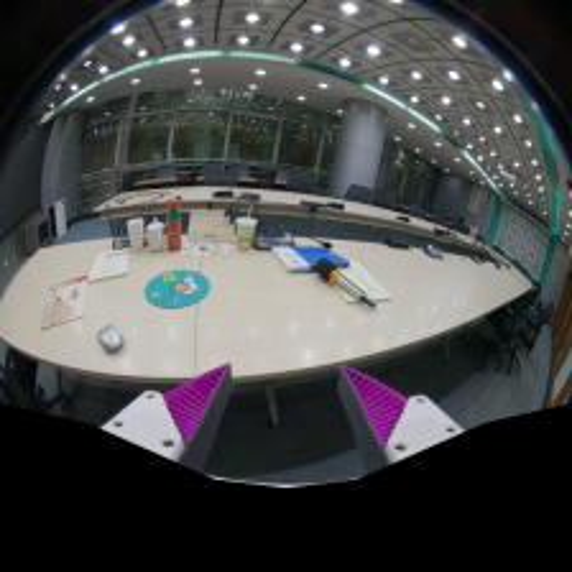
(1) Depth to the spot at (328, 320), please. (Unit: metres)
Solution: 0.642 metres.
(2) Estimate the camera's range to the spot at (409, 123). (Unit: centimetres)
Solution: 389.0 centimetres.
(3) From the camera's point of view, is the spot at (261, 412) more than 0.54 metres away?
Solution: Yes.
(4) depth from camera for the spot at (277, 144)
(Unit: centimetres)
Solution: 495.5 centimetres.
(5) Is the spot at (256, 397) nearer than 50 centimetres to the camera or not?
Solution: No.
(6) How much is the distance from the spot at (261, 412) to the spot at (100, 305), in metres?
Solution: 0.982 metres.
